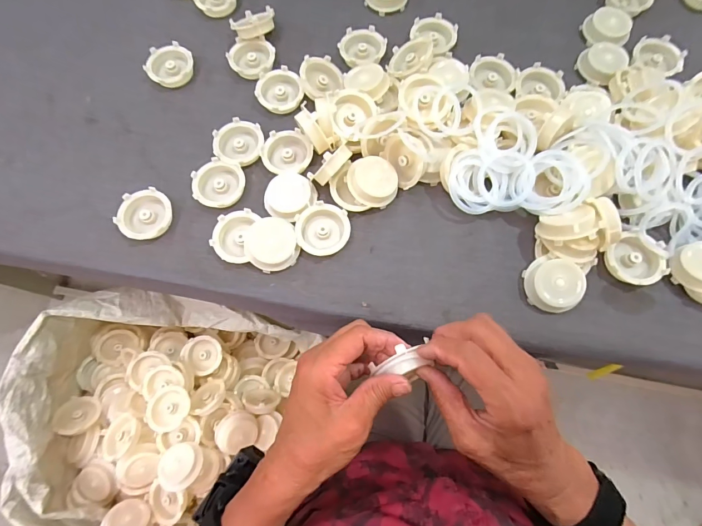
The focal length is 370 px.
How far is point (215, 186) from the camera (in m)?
0.41
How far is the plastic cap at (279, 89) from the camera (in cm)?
45.4
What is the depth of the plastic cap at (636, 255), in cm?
38.8
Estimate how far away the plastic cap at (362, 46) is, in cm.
47.5
